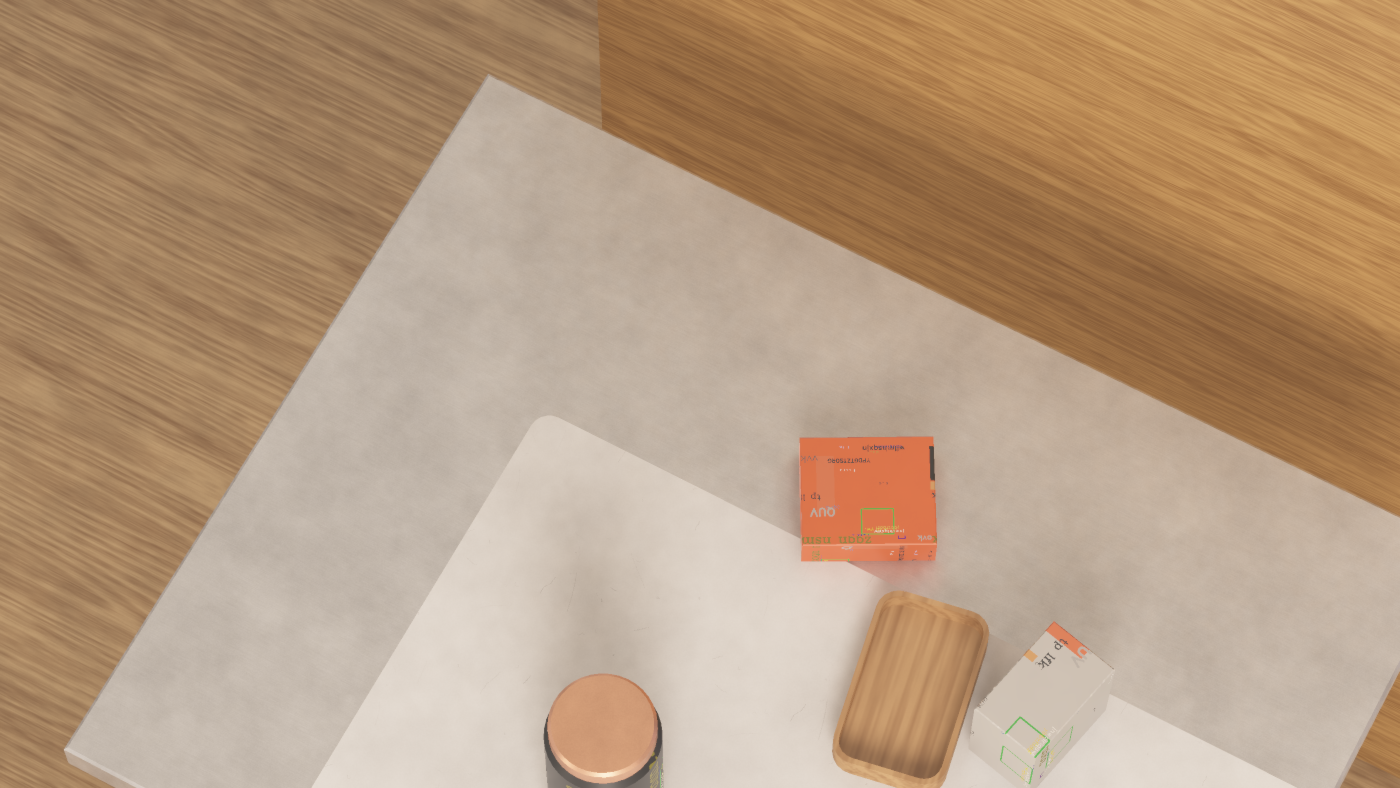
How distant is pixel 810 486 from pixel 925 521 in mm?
76

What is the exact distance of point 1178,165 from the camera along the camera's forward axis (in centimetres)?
319.7

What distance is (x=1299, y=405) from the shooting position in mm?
3415

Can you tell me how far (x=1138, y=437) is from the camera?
3.10 metres

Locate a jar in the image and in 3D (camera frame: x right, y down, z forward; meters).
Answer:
(603, 736), at (-0.057, 0.203, 2.865)

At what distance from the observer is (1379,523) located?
3.08 metres

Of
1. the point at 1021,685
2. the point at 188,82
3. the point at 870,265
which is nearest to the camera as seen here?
the point at 1021,685

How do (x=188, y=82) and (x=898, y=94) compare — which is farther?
(x=188, y=82)

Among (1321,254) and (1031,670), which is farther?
(1321,254)

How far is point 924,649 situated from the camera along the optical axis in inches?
119.80

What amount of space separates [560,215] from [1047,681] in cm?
47.1

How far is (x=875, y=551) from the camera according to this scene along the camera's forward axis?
305.5cm

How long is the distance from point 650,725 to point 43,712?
3.873ft

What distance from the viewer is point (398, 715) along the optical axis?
119.21 inches

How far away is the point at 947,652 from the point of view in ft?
9.98

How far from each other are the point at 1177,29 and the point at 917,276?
551mm

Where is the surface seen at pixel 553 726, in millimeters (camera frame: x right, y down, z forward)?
(-87, 197, 2868)

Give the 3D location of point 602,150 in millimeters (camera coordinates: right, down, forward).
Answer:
(-64, -161, 3188)
